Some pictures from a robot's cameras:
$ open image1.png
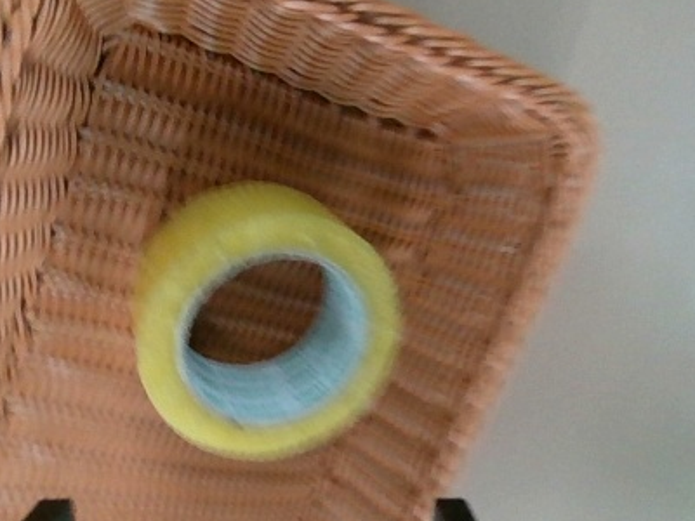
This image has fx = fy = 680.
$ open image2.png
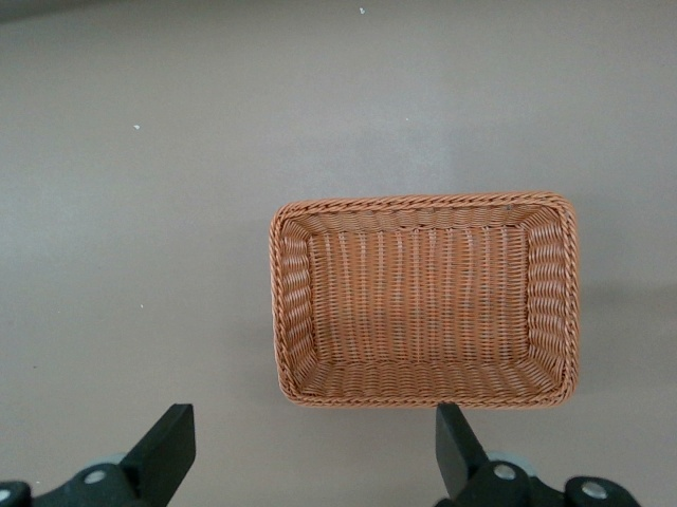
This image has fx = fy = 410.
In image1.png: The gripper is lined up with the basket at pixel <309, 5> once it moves 1 cm right and 14 cm up.
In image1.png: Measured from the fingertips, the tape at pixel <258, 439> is 13 cm away.
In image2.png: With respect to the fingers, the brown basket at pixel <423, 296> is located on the right.
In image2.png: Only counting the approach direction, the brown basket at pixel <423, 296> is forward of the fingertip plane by 35 cm.
